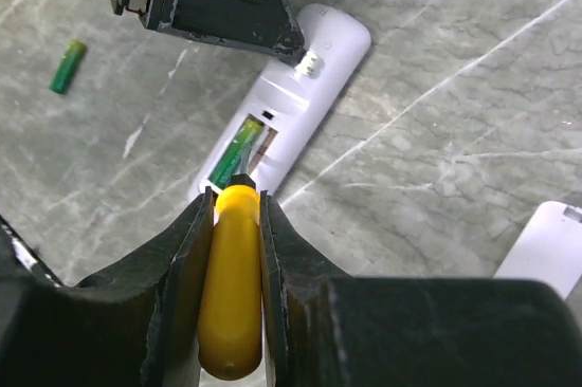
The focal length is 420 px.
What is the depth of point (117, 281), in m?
0.07
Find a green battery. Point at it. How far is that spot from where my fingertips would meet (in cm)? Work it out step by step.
Where the fingertips would meet: at (236, 205), depth ~ 14.9 cm
Green battery: at (68, 68), depth ~ 31.4 cm
Ahead = object depth - fingertip depth = 31.4 - 14.9 = 16.5 cm
Right of the fingertips ~ -13.3 cm
Down from the fingertips ~ -8.3 cm
Straight-line distance = sqrt(ahead**2 + right**2 + down**2) = sqrt(16.5**2 + (-13.3)**2 + (-8.3)**2) = 22.8 cm
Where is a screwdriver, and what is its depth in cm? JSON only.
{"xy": [230, 316], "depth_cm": 9.8}
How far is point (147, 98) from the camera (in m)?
0.29
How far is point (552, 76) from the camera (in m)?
0.20
